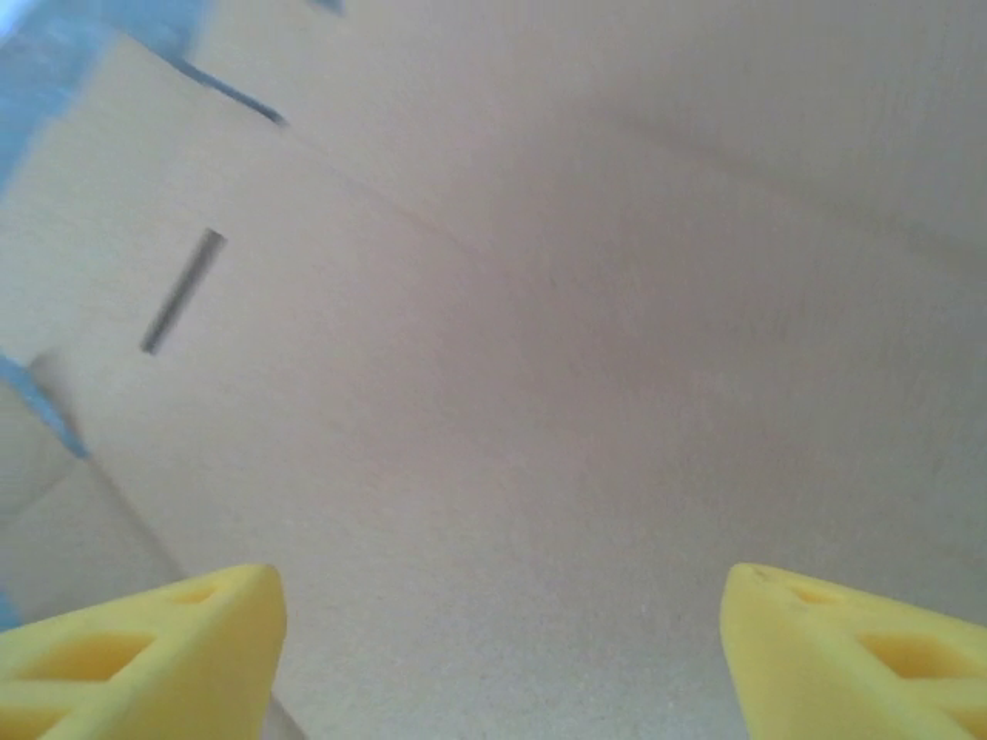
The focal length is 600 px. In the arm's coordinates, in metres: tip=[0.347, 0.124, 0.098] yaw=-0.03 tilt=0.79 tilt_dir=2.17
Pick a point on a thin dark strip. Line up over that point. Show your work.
Thin dark strip: pixel (210, 242)
Where the gripper would land: (652, 538)
Error right in the picture ≈ -0.193 m
Error up in the picture ≈ 0.117 m
Picture right, in the arm's axes = (cos(yaw), sin(yaw)) = (cos(-0.03), sin(-0.03)) = (1.000, -0.030)
Picture up, in the arm's axes = (-sin(yaw), cos(yaw)) = (0.030, 1.000)
Move = error right · picture right + error up · picture up = -0.193 · (1.000, -0.030) + 0.117 · (0.030, 1.000) = (-0.189, 0.123) m
New position = tip + move = (0.347, 0.124) + (-0.189, 0.123) = (0.158, 0.247) m
Distance to move = √((-0.189)² + 0.123²) = 0.225 m
Lined up before the move (within 0.02 m)? 0.225 ≥ 0.02, so no
